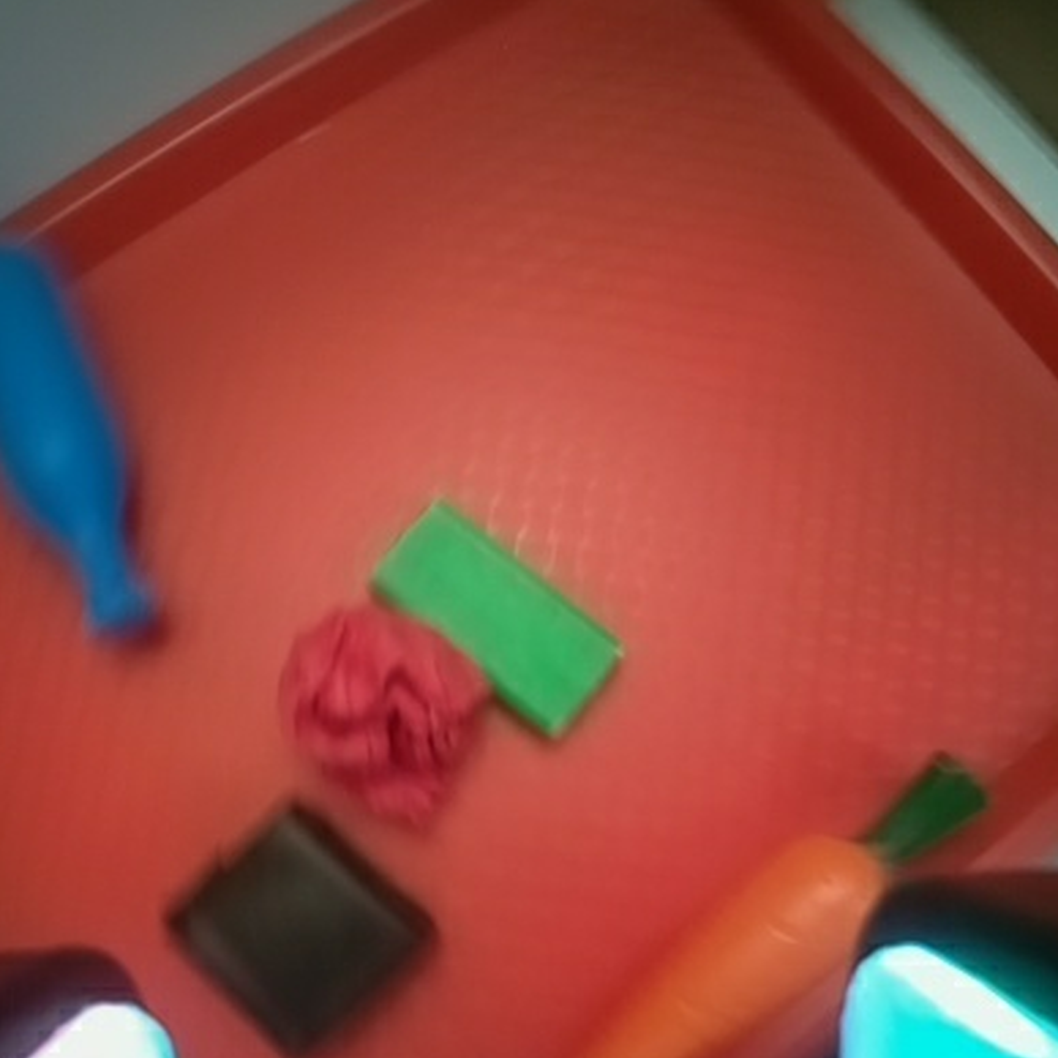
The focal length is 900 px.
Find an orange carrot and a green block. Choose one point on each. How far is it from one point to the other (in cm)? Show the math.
Orange carrot: pixel (783, 936), depth ≈ 20.3 cm
Green block: pixel (448, 576), depth ≈ 22.1 cm
Gap in the image plane ≈ 11.4 cm
Depth gap = 22.1 - 20.3 = 1.8 cm
Straight-line distance = sqrt(gap in the image plane^2 + depth gap^2) = sqrt(11.4^2 + 1.8^2) = 11.5 cm
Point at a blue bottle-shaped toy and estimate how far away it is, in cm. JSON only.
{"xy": [44, 418], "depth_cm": 21.9}
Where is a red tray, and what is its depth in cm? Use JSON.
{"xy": [620, 268], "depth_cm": 25.1}
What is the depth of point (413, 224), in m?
0.253
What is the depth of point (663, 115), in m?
0.260
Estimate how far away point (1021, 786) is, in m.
0.221
